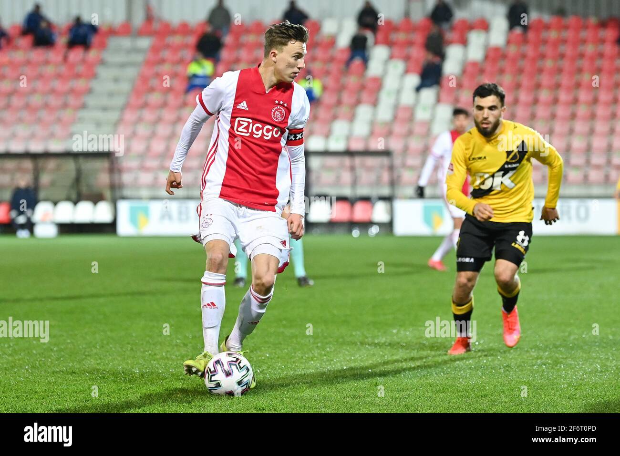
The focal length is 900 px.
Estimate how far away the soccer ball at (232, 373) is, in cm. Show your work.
Opposite edges: (204, 374), (254, 374)
Physical size ≈ 25.9 cm
Apparent size = 254 − 204 = 50 px
Distance = focal length × physical size ÷ apparent size = 900 × 25.9 ÷ 50 = 466.2 cm
